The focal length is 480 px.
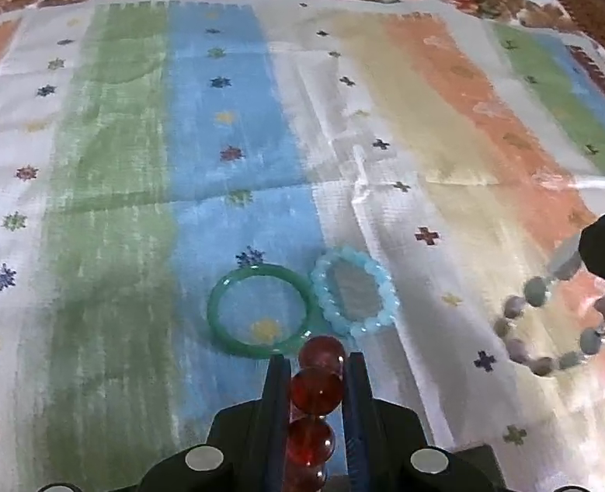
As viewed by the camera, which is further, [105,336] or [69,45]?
[69,45]

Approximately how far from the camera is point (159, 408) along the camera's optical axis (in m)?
0.26

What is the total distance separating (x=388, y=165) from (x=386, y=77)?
0.17m

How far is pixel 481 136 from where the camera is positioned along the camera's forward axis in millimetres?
492

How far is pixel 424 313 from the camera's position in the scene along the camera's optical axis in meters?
0.33

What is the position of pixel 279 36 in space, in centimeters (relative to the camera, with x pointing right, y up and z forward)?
(-3.0, 26.5, 56.4)

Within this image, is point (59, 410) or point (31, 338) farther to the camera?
point (31, 338)

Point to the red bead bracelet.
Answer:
(311, 426)

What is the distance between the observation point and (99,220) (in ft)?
1.14

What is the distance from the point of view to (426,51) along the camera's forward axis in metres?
0.61

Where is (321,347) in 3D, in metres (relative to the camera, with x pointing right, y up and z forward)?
(0.005, -0.027, 0.126)

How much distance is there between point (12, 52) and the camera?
47.5cm

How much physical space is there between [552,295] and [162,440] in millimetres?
321

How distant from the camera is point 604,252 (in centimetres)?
12.7

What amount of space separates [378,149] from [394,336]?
196 mm

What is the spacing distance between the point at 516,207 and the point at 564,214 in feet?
0.21

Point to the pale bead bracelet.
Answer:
(560, 321)

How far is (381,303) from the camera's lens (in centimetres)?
32.8
